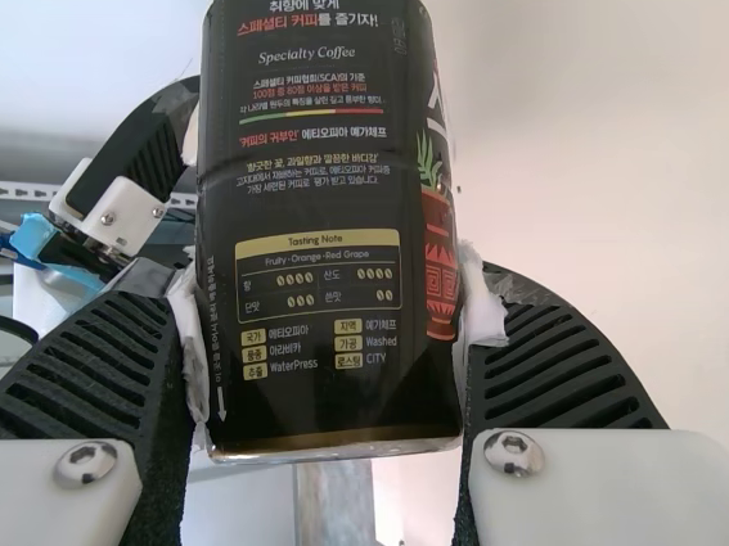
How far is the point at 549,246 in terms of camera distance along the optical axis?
0.37m

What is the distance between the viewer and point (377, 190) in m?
0.10

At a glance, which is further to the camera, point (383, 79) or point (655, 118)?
point (655, 118)

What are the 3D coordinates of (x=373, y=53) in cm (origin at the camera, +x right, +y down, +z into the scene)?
(0.2, -4.6, 10.4)

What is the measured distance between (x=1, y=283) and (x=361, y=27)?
4.311ft

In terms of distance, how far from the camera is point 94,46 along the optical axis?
660 millimetres

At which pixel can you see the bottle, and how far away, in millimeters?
(313,197), 98 millimeters

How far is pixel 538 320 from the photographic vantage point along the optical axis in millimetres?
94

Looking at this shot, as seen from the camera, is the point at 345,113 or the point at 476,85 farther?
the point at 476,85

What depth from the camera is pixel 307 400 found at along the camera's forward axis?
93mm

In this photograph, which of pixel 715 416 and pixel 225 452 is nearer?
pixel 225 452

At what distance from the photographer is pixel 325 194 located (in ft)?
0.32

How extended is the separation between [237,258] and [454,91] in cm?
41.5

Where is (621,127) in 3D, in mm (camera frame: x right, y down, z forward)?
(166, -94, 322)

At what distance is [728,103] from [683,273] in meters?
0.10

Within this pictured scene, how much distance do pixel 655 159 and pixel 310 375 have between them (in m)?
0.29

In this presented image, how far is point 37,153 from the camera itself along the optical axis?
100.1 centimetres

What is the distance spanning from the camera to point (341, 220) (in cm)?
9.7
